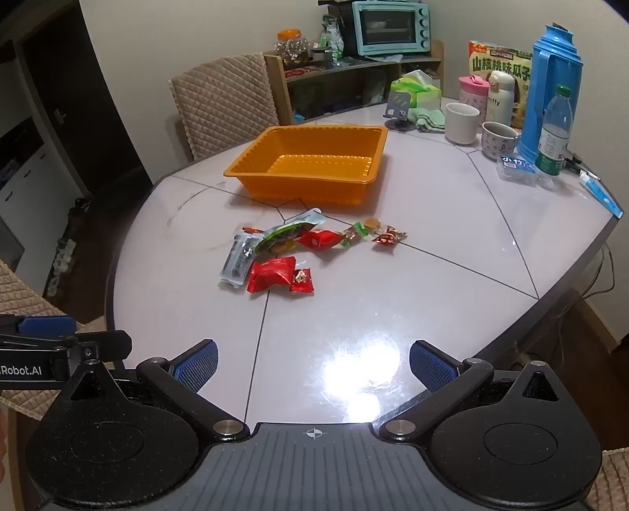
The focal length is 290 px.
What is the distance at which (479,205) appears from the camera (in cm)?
45.5

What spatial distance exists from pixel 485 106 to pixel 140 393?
2.733 ft

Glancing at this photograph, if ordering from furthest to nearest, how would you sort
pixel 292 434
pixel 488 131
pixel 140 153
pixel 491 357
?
1. pixel 140 153
2. pixel 488 131
3. pixel 491 357
4. pixel 292 434

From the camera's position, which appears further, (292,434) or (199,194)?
(199,194)

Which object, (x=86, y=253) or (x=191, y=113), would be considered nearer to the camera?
(x=191, y=113)

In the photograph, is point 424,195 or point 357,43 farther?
point 357,43

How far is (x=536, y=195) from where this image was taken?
1.482 feet

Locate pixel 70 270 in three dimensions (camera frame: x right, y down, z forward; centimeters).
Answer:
(-190.2, -1.1, 171.2)

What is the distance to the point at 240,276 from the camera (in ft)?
1.324

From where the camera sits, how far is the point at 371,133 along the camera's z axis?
0.549 meters

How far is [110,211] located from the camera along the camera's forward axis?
211.6 centimetres

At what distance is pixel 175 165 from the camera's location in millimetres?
1439

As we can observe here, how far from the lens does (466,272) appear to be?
1.221 ft

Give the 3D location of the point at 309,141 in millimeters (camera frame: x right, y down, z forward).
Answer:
(-11, -288, 606)

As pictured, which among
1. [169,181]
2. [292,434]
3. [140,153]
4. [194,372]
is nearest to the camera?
[292,434]

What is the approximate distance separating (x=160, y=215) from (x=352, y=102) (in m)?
1.323

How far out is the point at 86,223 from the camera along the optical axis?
211.3cm

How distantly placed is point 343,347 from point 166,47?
151.5cm

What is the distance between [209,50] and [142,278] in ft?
4.169

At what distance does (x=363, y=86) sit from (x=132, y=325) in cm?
161.7

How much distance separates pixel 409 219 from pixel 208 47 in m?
1.352

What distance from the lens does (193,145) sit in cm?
117.3

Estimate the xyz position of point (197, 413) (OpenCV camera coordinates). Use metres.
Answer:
(-0.028, 0.034, 0.061)
